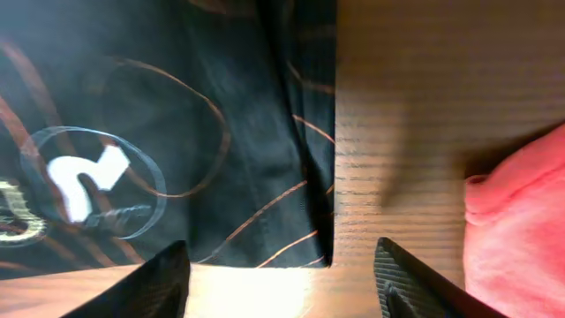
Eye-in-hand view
State whether the red cloth located at (515,200) appears left or right of the gripper. Tell me briefly. Right, that's it.
What's the depth to the red cloth located at (515,200)? Tell me briefly. Maybe 3.6 in.
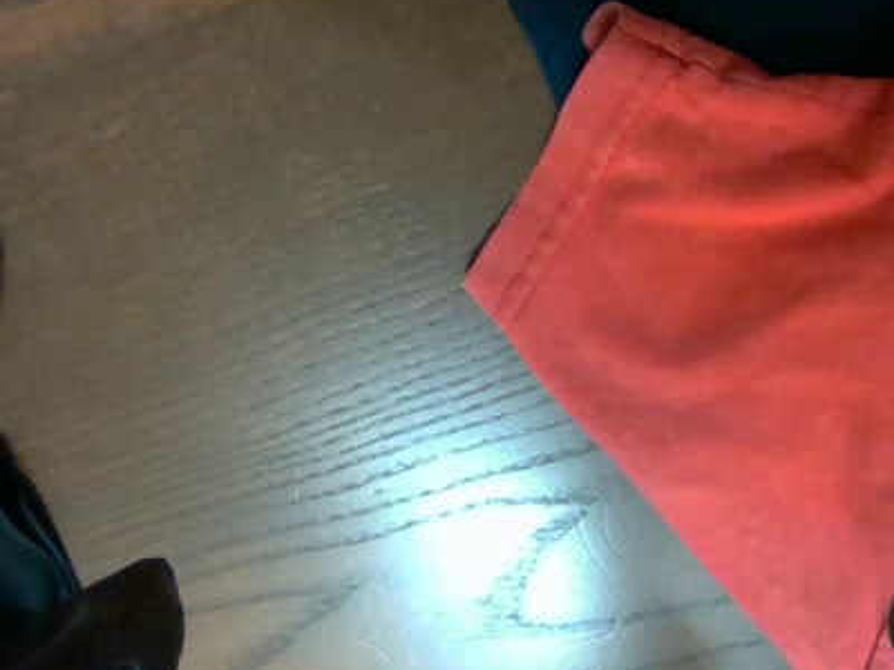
State whether the red cloth located at (832,278) appears left or right of the gripper. Tell me briefly. Right, that's it.
What's the depth to the red cloth located at (832,278)? Tell me briefly. Maybe 7.3 in.
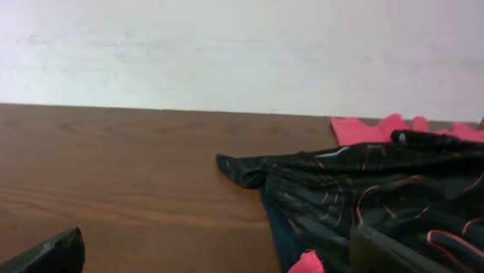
State whether the dark blue cloth located at (289,246) appears left or right of the gripper. Tell me briefly. Right, that's it.
What's the depth to the dark blue cloth located at (289,246)? Tell me briefly. Maybe 11.5 in.
